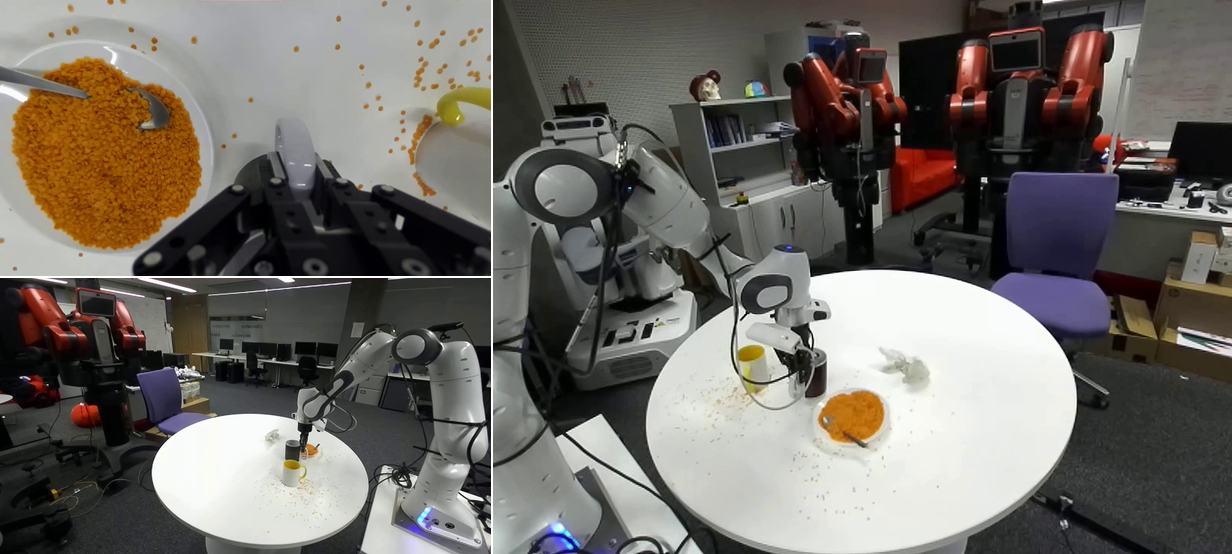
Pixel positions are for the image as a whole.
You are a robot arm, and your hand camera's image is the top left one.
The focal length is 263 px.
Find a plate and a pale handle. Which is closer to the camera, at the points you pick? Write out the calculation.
Plate: pixel (206, 153), depth ≈ 22.7 cm
Pale handle: pixel (297, 142), depth ≈ 15.4 cm
Compare the depths: 15.4 < 22.7
Answer: pale handle
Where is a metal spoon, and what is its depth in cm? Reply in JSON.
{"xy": [160, 112], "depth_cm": 21.6}
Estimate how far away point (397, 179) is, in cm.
25.3
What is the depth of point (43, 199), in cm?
23.4
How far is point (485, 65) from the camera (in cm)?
22.9
